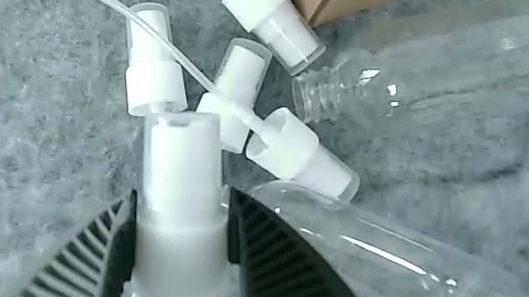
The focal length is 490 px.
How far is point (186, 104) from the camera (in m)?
0.182
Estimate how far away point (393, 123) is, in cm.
18.7
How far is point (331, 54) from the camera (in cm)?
18.8
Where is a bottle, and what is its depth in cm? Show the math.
Pixel: (460, 64)
Edges: (417, 17), (440, 123)
Apparent size = √((440 − 417)² + (123 − 17)²) = 108 px
Physical size ≈ 4.1 cm
Distance = focal length × physical size ÷ apparent size = 490 × 4.1 ÷ 108 = 18.6 cm
